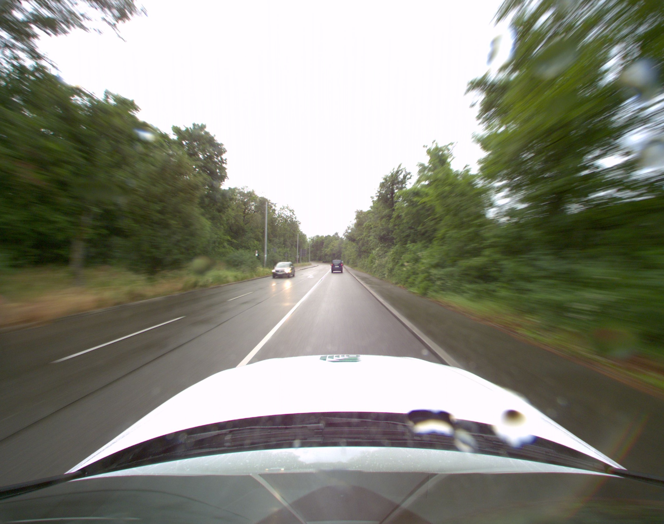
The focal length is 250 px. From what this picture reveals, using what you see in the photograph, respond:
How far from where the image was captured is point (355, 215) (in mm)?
45953

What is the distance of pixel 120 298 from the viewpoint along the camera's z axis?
8.66 metres

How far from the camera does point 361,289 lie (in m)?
13.1

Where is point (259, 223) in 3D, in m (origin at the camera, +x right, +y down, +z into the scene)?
(-15.33, -7.26, 49.46)

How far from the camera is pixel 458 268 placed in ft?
27.6

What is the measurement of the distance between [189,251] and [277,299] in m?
6.79

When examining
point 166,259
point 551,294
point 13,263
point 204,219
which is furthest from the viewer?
point 204,219

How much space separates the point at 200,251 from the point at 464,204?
1005 inches

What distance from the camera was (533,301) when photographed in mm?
5870

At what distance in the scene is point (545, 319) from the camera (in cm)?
503

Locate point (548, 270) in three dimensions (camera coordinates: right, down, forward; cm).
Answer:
(456, 20, 536)

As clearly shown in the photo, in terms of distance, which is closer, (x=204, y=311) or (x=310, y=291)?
(x=204, y=311)

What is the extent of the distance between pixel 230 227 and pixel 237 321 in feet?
157

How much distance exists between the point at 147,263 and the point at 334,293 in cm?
902

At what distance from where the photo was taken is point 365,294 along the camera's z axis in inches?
436

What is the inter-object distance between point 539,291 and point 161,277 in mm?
14156

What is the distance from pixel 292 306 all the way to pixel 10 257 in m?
7.80

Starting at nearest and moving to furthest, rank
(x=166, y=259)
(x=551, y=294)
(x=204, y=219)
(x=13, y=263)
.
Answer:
(x=551, y=294)
(x=13, y=263)
(x=166, y=259)
(x=204, y=219)

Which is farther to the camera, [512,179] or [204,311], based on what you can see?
[204,311]

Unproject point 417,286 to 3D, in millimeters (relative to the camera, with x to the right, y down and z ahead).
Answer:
(3774, 1214, 11642)

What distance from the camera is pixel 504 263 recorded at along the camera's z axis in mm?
7582

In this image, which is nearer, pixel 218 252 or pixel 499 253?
pixel 499 253

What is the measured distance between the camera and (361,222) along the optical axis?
148ft
